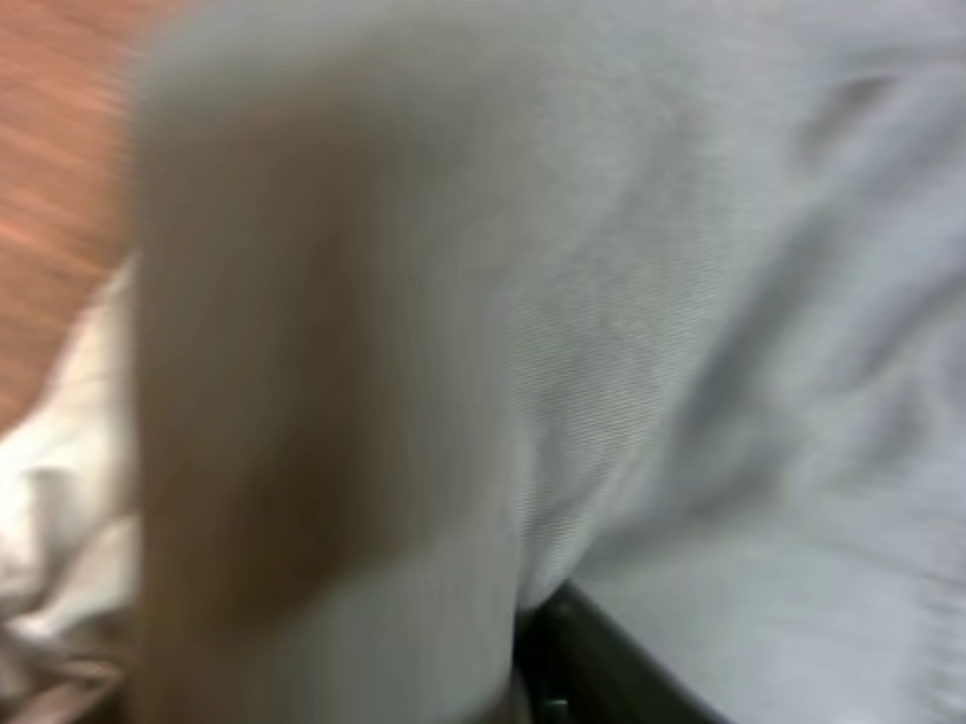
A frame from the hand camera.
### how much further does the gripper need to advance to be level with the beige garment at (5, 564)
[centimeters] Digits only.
4.4

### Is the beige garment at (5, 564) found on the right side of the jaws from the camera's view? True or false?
False

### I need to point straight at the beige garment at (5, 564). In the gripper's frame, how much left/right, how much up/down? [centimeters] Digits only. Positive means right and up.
(-9.3, -3.6)

